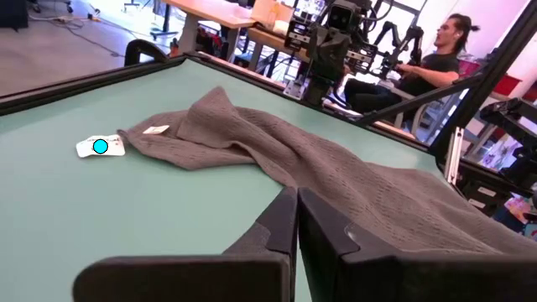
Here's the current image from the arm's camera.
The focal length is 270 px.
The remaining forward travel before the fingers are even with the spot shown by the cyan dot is 23 centimeters.
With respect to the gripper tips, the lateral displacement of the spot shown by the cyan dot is 23 centimeters to the left.
